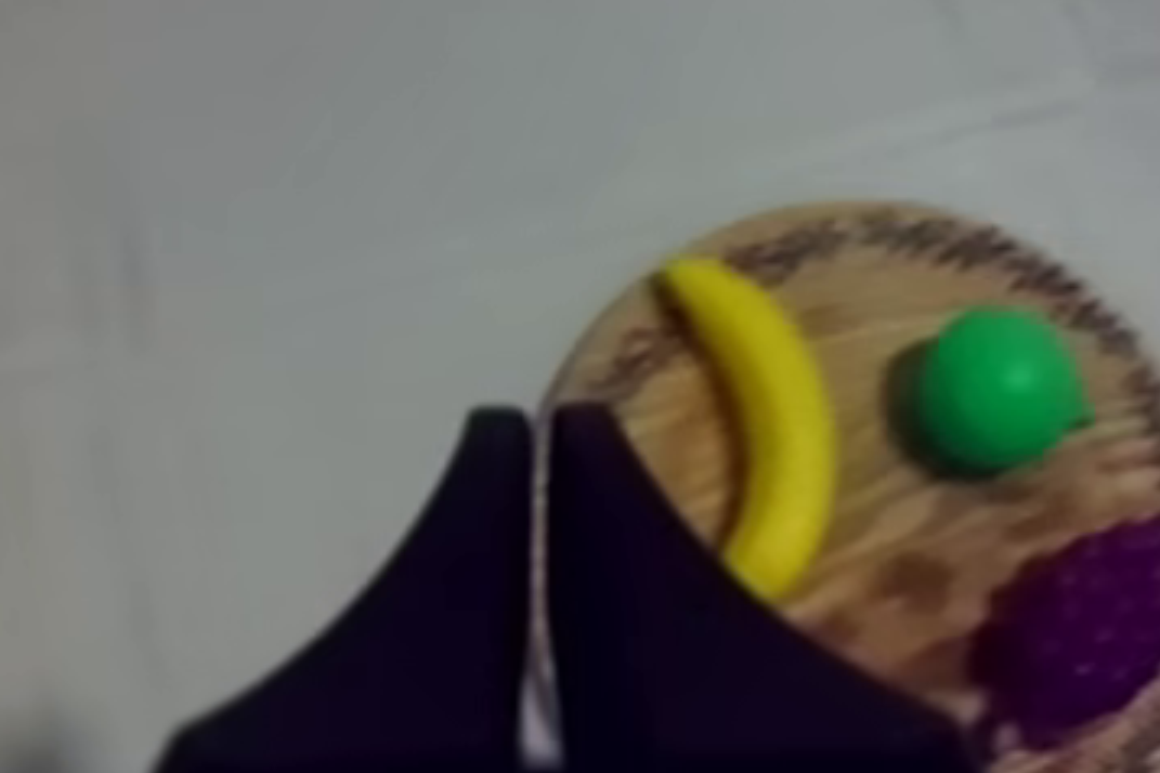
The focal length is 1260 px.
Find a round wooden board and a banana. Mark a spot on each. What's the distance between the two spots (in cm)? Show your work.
Round wooden board: pixel (875, 267), depth ≈ 57.2 cm
Banana: pixel (745, 332), depth ≈ 51.2 cm
Difference in the image plane ≈ 7.7 cm
Depth difference = 57.2 − 51.2 = 6.0 cm
Straight-line distance = √(difference in the image plane² + depth difference²) = √(7.7² + 6.0²) = 9.8 cm
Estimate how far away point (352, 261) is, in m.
0.548
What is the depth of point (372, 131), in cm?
58.5
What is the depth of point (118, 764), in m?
0.424
